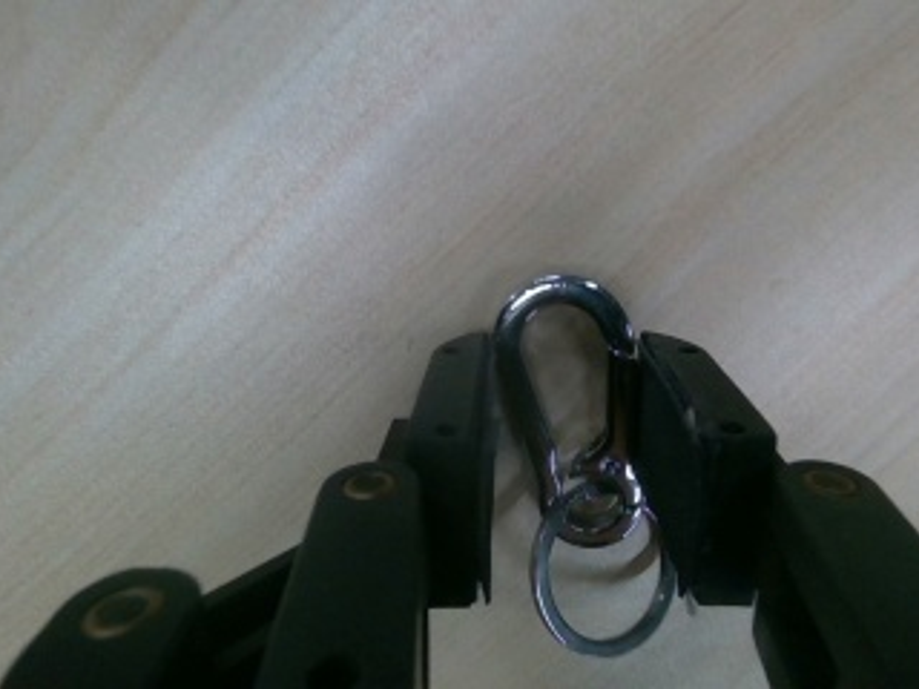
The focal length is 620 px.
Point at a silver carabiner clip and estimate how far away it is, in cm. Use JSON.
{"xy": [595, 512], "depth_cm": 9.7}
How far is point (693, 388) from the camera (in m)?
0.08
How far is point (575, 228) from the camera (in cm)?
10.5
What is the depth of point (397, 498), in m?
0.07
